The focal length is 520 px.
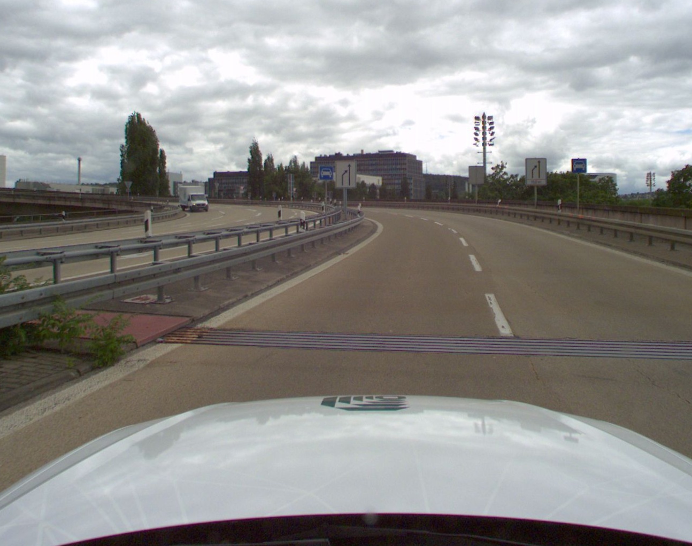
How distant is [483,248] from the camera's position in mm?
16509

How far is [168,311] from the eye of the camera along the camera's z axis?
24.6ft

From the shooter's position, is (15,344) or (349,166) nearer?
(15,344)

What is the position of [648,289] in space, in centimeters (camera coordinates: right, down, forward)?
(524, 27, 900)

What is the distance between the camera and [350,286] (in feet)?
32.6

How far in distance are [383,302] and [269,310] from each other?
1.80 meters

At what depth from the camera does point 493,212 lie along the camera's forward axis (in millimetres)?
39722

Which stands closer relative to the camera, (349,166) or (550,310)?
(550,310)

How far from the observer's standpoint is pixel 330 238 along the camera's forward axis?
19491mm

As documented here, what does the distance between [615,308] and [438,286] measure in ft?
10.2

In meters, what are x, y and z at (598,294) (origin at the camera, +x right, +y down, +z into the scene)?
(4.23, 0.33, 8.72)

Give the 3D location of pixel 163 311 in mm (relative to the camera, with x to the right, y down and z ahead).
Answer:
(-2545, 505, 7467)

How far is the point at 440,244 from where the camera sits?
18617 mm

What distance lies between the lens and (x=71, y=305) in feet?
18.4

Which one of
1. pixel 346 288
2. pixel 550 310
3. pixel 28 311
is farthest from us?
pixel 346 288

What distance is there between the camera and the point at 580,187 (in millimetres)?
61307

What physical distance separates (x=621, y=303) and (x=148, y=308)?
7088mm

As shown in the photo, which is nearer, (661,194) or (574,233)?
(574,233)

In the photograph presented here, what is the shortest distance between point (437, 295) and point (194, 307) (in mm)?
3921

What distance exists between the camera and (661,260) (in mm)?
12524

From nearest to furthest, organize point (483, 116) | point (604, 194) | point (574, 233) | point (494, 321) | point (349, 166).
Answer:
point (494, 321)
point (574, 233)
point (349, 166)
point (604, 194)
point (483, 116)

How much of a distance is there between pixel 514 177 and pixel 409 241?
46290 millimetres

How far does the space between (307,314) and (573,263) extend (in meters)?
7.99
